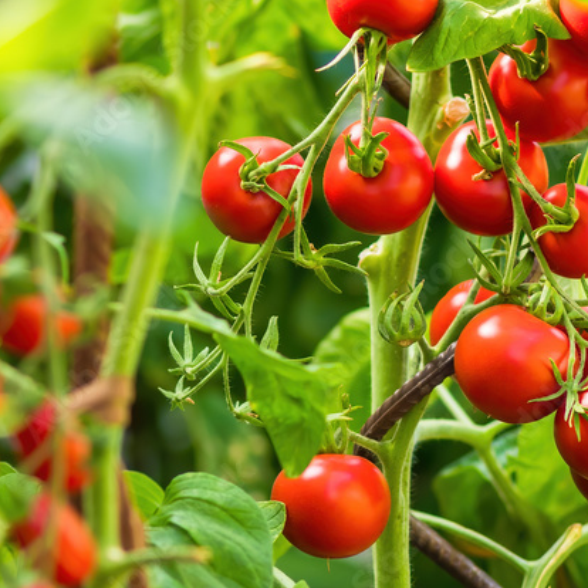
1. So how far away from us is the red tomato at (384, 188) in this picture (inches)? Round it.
Around 22 in
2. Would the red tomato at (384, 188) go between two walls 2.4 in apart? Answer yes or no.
Yes
